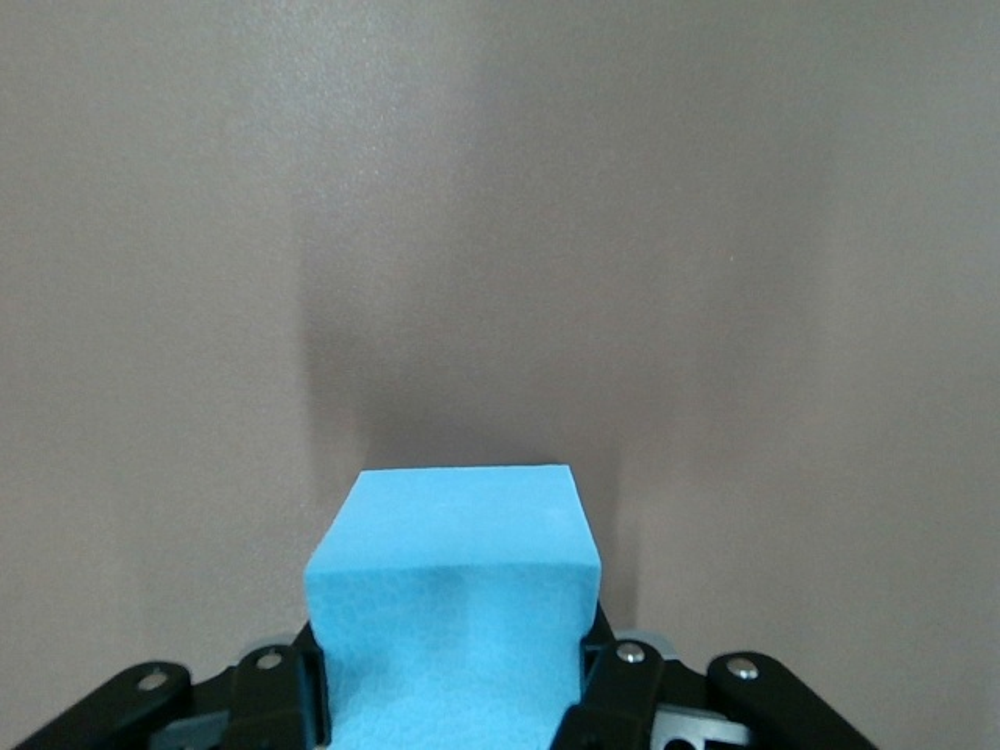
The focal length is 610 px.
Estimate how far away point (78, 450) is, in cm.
16.9
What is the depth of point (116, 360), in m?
0.166
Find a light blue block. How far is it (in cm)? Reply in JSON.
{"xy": [453, 578], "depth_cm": 11.8}
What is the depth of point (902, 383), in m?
0.179
